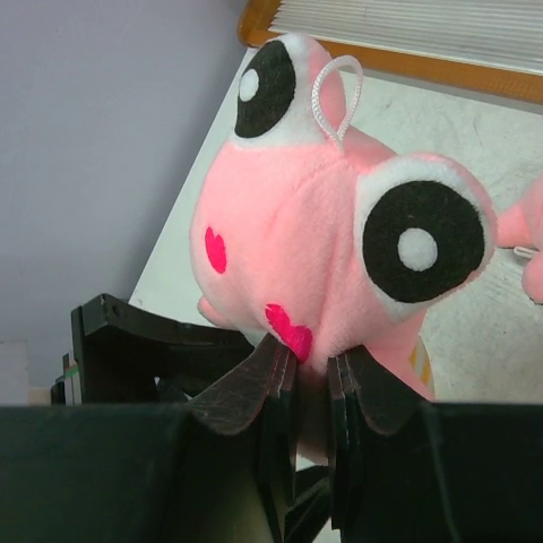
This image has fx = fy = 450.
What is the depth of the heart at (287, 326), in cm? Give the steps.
True size ≈ 1.6 cm
Opposite edges: (268, 305), (310, 351)
Apparent size = √((310 − 268)² + (351 − 305)²) = 62 px
Depth = focal length × true size / apparent size = 450 × 1.6 / 62 = 11.6 cm
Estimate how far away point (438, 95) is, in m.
0.434
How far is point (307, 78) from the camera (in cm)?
11.7
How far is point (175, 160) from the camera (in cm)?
67.5
